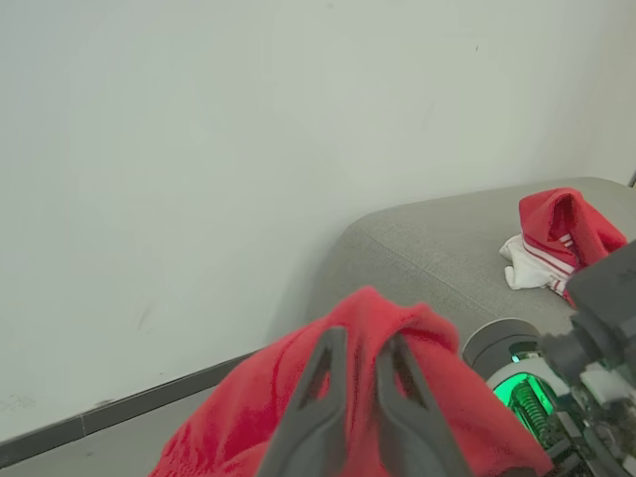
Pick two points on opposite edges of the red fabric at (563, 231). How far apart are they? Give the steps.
True size ≈ 7.3 cm
Endpoints: (544, 251), (590, 204)
Size in the image = √((590 − 544)² + (251 − 204)²) = 66 px
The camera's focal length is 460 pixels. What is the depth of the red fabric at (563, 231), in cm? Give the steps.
Depth = focal length × true size / size in the image = 460 × 7.3 / 66 = 50.9 cm
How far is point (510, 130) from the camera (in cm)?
98.7
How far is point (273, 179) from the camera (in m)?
0.640
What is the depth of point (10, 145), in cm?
41.5
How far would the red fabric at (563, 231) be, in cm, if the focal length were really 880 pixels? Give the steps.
Depth = focal length × true size / size in the image = 880 × 7.3 / 66 = 97.3 cm
